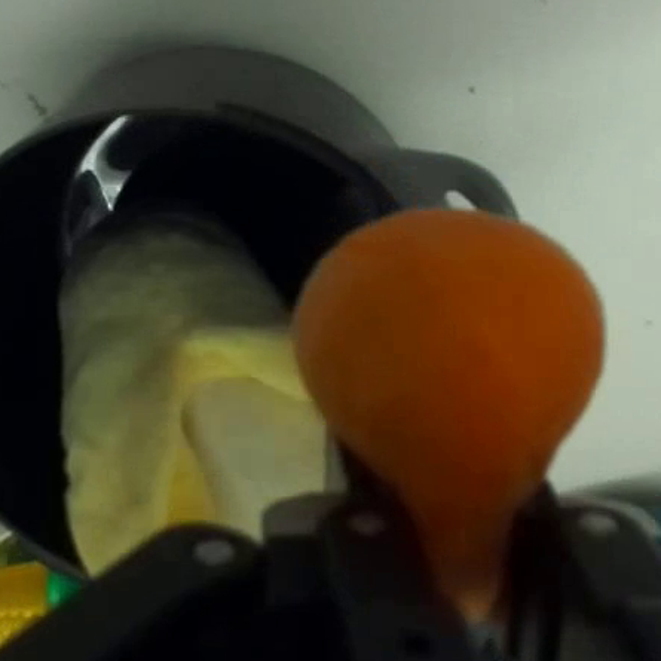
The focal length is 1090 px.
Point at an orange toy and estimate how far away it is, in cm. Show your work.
Pixel: (450, 336)
Opposite edges: (366, 461), (598, 300)
Apparent span = √((598 − 366)² + (461 − 300)²) = 282 px
Real span ≈ 3.7 cm
Distance from the camera = focal length × real span / apparent span = 1090 × 3.7 / 282 = 14.3 cm
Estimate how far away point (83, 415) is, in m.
0.211
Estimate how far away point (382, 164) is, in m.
0.205
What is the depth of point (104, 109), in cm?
20.9
